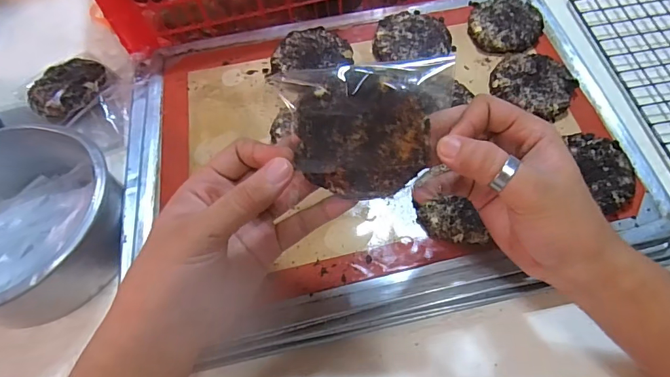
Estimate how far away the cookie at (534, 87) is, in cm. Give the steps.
Opposite edges: (493, 69), (570, 105)
Actual size ~ 8.5 cm
Size in pixels = sqrt((570 - 493)**2 + (105 - 69)**2) = 85 px
Focal length ~ 430 px
Distance = focal length * actual size / size in pixels = 430 * 8.5 / 85 = 43.0 cm
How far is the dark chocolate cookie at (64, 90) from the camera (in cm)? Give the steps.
Opposite edges: (39, 115), (96, 60)
Actual size ~ 8.8 cm
Size in pixels = sqrt((96 - 39)**2 + (115 - 60)**2) = 79 px
Distance = focal length * actual size / size in pixels = 430 * 8.8 / 79 = 47.9 cm
